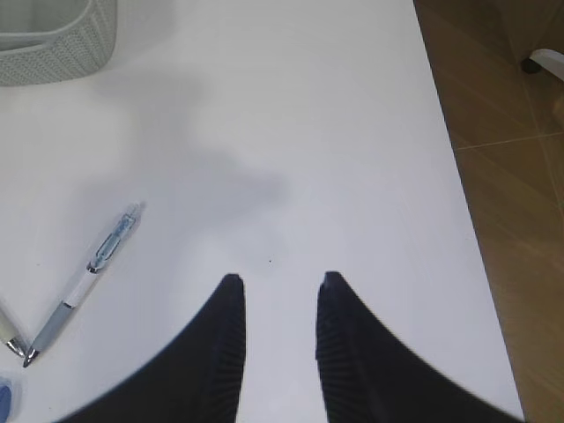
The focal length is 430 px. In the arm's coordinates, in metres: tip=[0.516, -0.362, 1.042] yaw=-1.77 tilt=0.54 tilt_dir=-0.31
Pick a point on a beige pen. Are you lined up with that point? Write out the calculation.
Beige pen: pixel (11, 338)
Going straight down, the gripper lands at: (254, 257)
Gap right in the image ≈ -0.188 m
Gap up in the image ≈ -0.058 m
Image right, in the arm's axes = (cos(yaw), sin(yaw)) = (cos(-1.77), sin(-1.77)) = (-0.198, -0.980)
Image up, in the arm's axes = (-sin(yaw), cos(yaw)) = (0.980, -0.198)
Move = gap right * image right + gap up * image up = -0.188 * (-0.198, -0.980) + (-0.058) * (0.980, -0.198) = (-0.020, 0.196) m
New position = tip + move = (0.516, -0.362) + (-0.020, 0.196) = (0.496, -0.166) m
Length of the move = sqrt((-0.020)^2 + 0.196^2) = 0.197 m
Lined up (within 0.02 m)? 0.197 >= 0.02, so no
